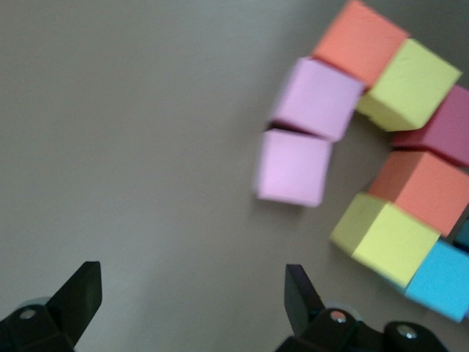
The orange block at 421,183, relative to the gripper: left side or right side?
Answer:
right
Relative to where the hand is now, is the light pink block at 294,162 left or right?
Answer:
right
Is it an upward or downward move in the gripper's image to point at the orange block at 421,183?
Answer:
up
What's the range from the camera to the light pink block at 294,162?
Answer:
29.1 centimetres
